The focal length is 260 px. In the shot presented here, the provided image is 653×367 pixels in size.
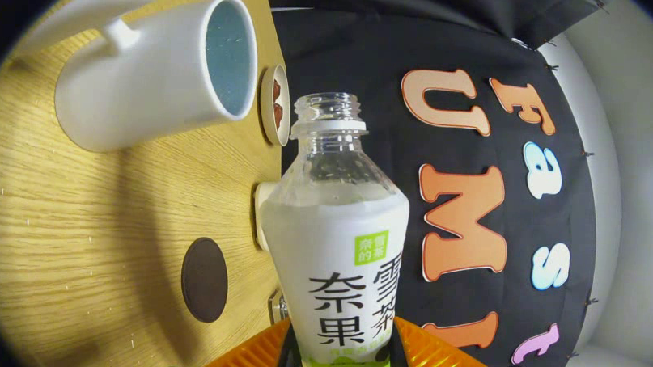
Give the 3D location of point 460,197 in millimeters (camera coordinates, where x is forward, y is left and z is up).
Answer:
(608, -335, -35)

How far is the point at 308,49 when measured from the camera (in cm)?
71.2

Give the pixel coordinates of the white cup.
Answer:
(161, 74)

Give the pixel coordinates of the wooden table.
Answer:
(87, 247)

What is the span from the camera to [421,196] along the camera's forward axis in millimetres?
610

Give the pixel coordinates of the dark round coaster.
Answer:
(204,280)

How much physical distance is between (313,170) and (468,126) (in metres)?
0.71

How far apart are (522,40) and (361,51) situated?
804 mm

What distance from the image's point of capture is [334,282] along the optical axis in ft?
0.28

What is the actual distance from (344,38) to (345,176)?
826 mm

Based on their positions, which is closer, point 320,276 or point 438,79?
point 320,276

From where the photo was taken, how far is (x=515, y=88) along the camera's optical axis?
688 millimetres

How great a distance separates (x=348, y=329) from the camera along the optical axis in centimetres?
8.8

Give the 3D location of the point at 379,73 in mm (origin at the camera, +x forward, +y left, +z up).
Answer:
(690, -143, 363)

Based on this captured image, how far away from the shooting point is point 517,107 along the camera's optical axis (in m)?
0.67

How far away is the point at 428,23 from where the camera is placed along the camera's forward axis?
746 millimetres

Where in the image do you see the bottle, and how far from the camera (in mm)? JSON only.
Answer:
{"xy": [339, 263], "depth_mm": 82}

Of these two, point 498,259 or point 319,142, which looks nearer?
point 319,142

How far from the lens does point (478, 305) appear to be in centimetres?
55.0

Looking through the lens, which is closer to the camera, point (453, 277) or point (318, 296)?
point (318, 296)

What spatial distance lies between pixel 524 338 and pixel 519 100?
904 millimetres
